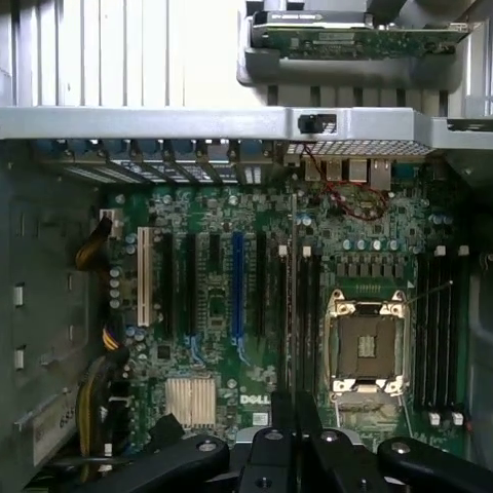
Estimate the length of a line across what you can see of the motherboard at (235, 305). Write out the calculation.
Actual size ≈ 31.7 cm
Opposite edges: (107, 303), (463, 309)
Size in pixels = sqrt((463 - 107)^2 + (309 - 303)^2) = 356 px
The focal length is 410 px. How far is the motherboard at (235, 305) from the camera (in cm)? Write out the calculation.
Distance = focal length * actual size / size in pixels = 410 * 31.7 / 356 = 36.5 cm
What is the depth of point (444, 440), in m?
0.368
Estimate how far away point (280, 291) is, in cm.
36.1
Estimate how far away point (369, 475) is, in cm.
8.6
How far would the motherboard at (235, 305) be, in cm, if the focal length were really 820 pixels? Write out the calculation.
Distance = focal length * actual size / size in pixels = 820 * 31.7 / 356 = 73.0 cm
